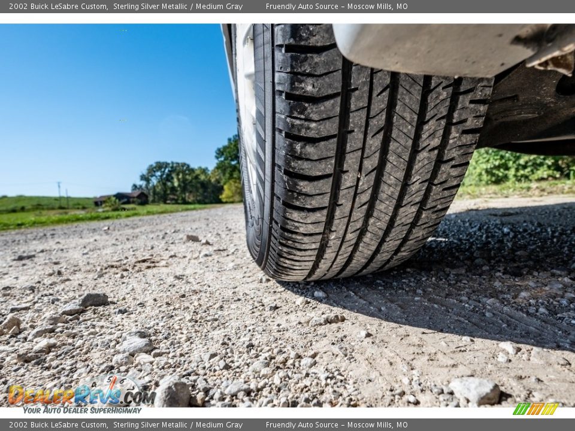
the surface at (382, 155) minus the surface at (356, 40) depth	4.8 inches
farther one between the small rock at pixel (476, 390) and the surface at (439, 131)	the surface at (439, 131)
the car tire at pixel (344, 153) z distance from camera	15.3 inches
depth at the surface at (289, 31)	13.4 inches
